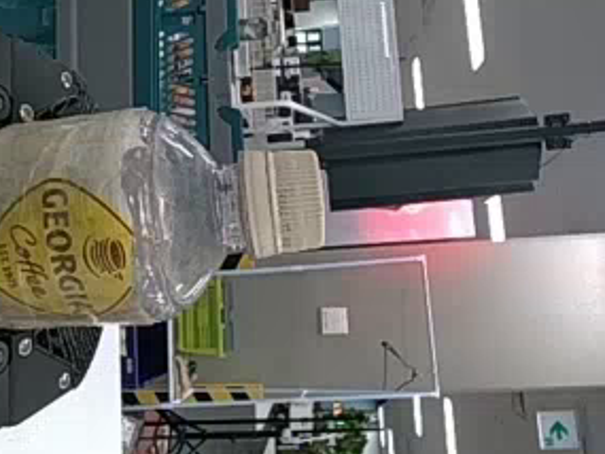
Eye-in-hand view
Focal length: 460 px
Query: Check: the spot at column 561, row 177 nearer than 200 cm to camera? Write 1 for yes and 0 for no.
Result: 0
